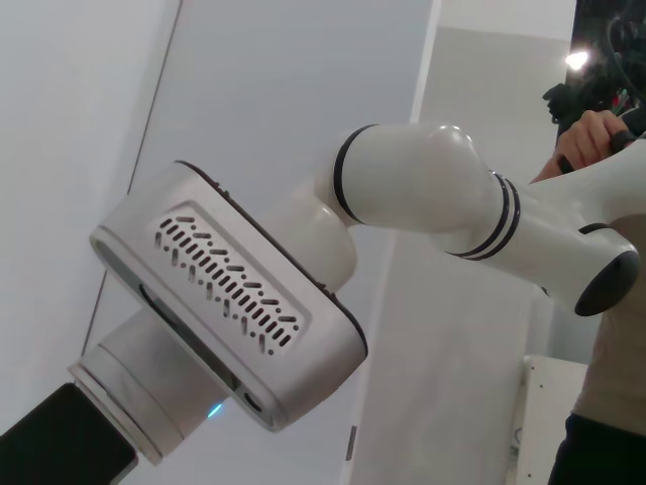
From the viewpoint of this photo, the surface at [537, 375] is 176 centimeters away.
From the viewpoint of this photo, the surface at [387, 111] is 90 centimeters away.
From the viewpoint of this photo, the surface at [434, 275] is 188 centimeters away.
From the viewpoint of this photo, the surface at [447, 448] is 176 centimeters away.
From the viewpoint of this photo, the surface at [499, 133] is 199 centimeters away.
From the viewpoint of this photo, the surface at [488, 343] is 181 centimeters away.
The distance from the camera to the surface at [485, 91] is 204 centimeters.
